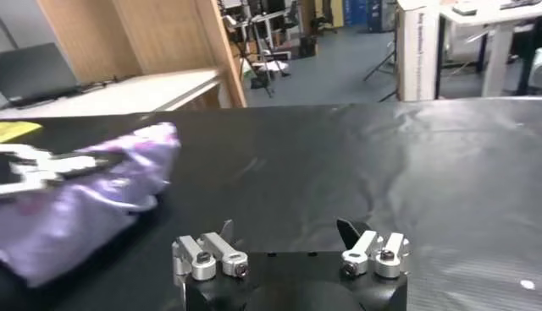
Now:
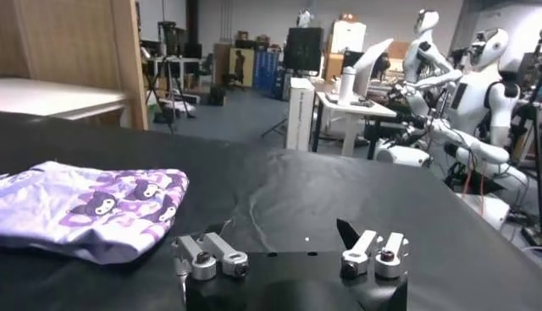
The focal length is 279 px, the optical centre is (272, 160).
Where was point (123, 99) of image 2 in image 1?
[216, 75]
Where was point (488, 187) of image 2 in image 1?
out of view
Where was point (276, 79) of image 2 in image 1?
[372, 8]
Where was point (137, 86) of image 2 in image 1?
[227, 59]
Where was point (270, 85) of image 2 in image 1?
[365, 18]
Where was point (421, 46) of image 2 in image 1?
out of view
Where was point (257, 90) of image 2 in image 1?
[351, 28]
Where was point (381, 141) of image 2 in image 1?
[540, 52]
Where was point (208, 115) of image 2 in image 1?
[303, 69]
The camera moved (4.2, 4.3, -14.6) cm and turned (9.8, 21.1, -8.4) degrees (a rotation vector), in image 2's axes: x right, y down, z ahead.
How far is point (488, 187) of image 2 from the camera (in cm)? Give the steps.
Match in image 1: out of view, so can't triangulate
Depth by eye ≈ 183.1 cm
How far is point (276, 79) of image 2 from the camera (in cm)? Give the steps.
Match in image 1: (372, 8)
Lens distortion: small
Corrected for the turn = (372, 8) rotated by (-9.8, -21.1, 8.4) degrees = (277, 80)
Parallax in x = 277 − 276 = 1 px, too small to triangulate
Depth by eye ≈ 707.5 cm
